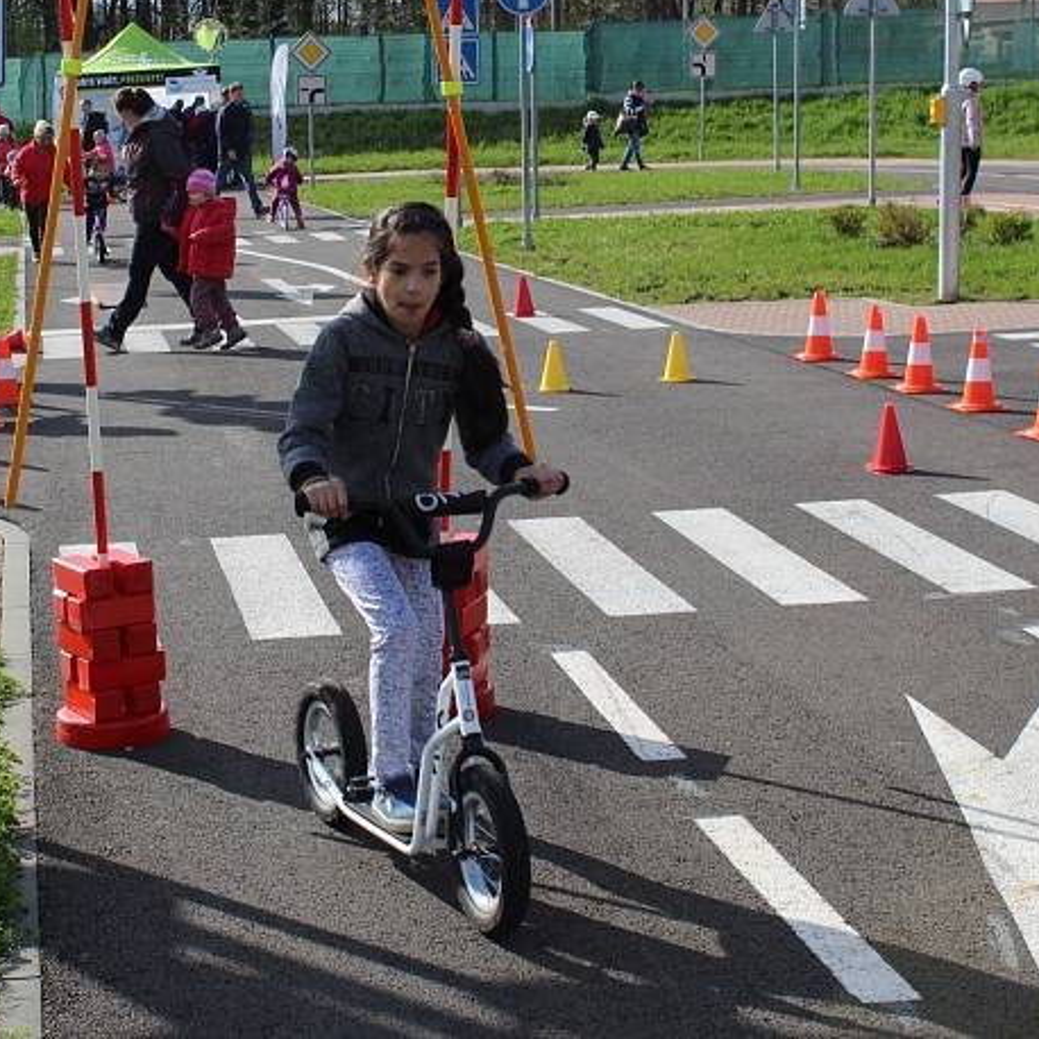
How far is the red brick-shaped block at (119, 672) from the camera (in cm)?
718.8
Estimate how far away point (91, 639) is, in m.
7.137
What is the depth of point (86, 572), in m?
7.117
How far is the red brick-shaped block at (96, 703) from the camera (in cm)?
719.1
